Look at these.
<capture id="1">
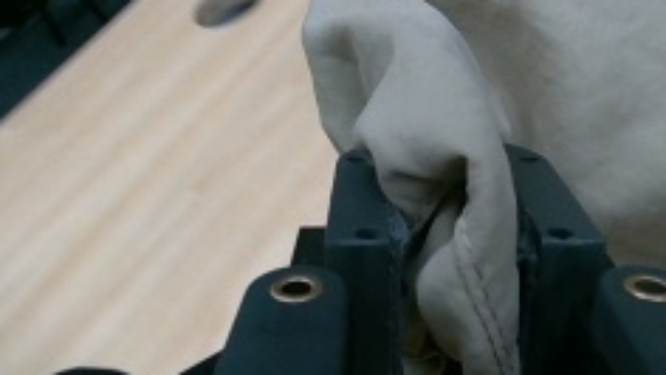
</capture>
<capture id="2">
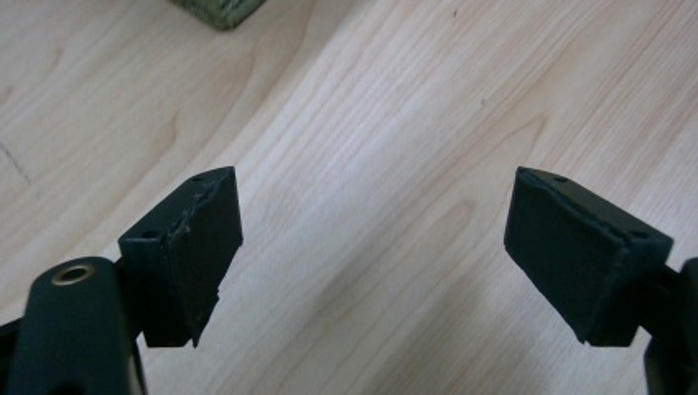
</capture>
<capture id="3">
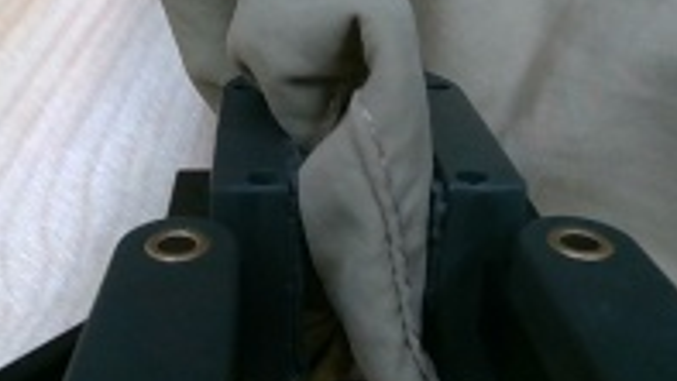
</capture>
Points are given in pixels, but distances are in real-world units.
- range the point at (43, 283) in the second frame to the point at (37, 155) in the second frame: 15 centimetres
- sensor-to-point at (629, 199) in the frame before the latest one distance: 13 centimetres
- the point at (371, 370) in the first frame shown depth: 8 centimetres
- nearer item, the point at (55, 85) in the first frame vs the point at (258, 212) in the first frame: the point at (258, 212) in the first frame
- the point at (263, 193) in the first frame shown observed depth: 29 centimetres
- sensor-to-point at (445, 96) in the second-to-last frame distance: 16 centimetres
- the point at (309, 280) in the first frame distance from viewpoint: 8 centimetres
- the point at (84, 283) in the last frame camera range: 13 centimetres
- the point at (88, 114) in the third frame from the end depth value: 39 centimetres
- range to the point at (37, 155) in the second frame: 17 centimetres
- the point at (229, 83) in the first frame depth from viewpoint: 36 centimetres
